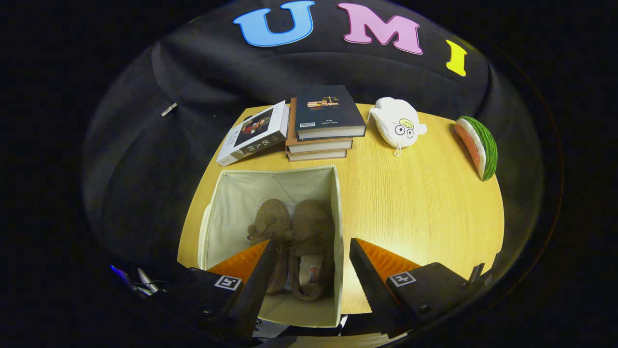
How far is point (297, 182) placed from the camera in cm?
24.9

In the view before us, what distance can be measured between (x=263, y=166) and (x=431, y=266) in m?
0.458

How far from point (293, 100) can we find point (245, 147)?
0.805 ft

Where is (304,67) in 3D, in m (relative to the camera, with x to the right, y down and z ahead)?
(-0.036, -0.521, 0.483)

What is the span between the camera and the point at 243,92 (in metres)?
0.576

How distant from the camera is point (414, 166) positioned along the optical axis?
392 mm

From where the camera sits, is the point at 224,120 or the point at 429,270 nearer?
the point at 429,270

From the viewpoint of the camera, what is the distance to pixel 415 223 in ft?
1.015

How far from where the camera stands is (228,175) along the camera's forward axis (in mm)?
247

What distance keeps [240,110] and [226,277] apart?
0.832 metres

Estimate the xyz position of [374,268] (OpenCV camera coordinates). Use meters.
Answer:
(0.043, 0.071, 0.089)

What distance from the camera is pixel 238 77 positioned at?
49.8 cm

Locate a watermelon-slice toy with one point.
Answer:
(478, 145)

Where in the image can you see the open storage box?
(338,217)

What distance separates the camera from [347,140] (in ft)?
1.222

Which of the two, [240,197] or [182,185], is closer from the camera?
[240,197]

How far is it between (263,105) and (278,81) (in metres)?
0.164

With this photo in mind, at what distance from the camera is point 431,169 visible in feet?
1.244

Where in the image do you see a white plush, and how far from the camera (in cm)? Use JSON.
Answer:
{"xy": [398, 123], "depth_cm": 36.7}
